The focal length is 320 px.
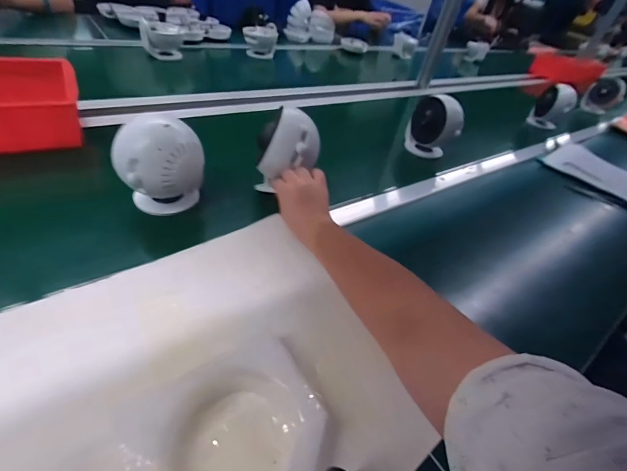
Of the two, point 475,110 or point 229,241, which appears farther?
point 475,110

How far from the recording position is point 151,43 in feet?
2.996

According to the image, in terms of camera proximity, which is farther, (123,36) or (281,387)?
(123,36)

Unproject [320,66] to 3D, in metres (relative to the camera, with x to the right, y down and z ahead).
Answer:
(0.032, -0.800, 1.529)

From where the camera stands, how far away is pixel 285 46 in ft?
4.738

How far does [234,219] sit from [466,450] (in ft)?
1.561

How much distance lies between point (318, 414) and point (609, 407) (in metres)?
0.198

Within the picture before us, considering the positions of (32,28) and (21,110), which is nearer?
(21,110)

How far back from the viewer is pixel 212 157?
782 mm

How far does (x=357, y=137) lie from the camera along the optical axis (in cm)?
111.2

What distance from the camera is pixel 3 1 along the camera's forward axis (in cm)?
90.8

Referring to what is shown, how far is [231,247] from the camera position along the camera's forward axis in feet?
1.469

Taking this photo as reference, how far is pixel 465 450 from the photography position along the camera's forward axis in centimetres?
22.1

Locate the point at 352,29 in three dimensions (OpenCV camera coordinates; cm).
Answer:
(19.9, -106.0, 166.4)

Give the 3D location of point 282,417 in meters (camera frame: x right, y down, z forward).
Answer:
(-0.027, 0.160, 0.284)

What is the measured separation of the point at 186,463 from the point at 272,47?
3.946 feet

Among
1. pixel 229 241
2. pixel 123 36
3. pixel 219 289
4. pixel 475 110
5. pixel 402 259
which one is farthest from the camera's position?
pixel 475 110

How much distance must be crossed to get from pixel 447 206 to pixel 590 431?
563 millimetres

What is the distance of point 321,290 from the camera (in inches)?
15.72

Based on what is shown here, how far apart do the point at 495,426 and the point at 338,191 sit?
3.701 feet

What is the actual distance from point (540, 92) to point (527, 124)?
0.362ft

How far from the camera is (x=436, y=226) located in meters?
0.684

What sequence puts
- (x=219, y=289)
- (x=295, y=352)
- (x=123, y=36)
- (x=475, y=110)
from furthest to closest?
(x=475, y=110) > (x=123, y=36) > (x=219, y=289) > (x=295, y=352)
